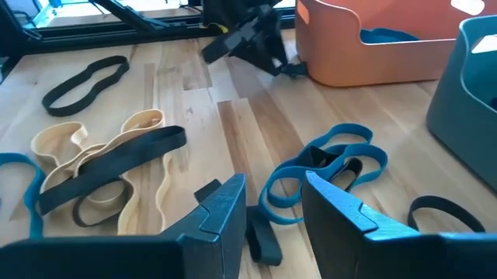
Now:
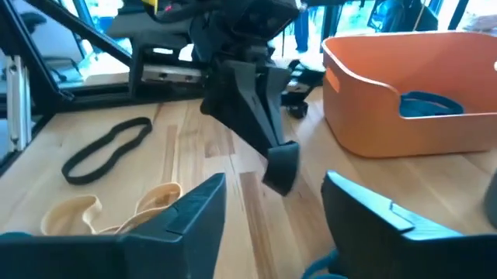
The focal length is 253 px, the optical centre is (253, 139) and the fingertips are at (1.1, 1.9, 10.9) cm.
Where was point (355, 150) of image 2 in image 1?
[323, 81]
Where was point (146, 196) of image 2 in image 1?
[130, 121]
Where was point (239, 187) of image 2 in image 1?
[217, 113]
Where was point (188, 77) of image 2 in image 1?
out of view
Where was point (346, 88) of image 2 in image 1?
[314, 17]
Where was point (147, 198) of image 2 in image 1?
[131, 122]
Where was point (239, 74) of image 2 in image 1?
out of view
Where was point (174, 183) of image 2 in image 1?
[155, 109]
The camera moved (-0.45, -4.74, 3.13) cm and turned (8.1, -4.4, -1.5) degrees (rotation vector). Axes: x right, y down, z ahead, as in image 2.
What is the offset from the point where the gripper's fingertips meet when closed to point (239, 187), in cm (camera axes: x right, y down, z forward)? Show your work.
Match in image 1: (217, 113)
Lens distortion: small
Corrected for the turn = (217, 113) rotated by (-8.1, 4.4, 1.5) degrees = (237, 148)
Shift in y = 148 - 187 = -39 px
Pixels from centre = 148 - 139 = 9 px
Depth = (focal length * move down - pixels from centre * move ahead) / shift = (253 * (-4.74) - 9 * 3.13) / (-39) = (-1199.22 - 28.17) / (-39) = -1227.39 / (-39) = 31.5 cm
Right of the camera = (x - centre x) * depth / focal length = (239 - 253) * 31.5 / 253 = -1.7 cm
Down from the camera = (y - centre y) * depth / focal length = (187 - 139) * 31.5 / 253 = 6.0 cm
From the fingertips = (right, down, depth) - fingertips = (-1.7, 6.0, 31.5) - (1.1, 1.9, 10.9) = (-2.8, 4.1, 20.6) cm
Between the fingers? no
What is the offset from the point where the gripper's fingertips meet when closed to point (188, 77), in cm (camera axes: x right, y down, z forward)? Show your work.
Match in image 1: out of view, so can't triangulate
Depth ~ 19.9 cm
Right of the camera = (x - centre x) * depth / focal length = (188 - 253) * 19.9 / 253 = -5.1 cm
Down from the camera = (y - centre y) * depth / focal length = (77 - 139) * 19.9 / 253 = -4.9 cm
From the fingertips = (right, down, depth) - fingertips = (-5.1, -4.9, 19.9) - (1.1, 1.9, 10.9) = (-6.2, -6.8, 9.0) cm
Between the fingers? no
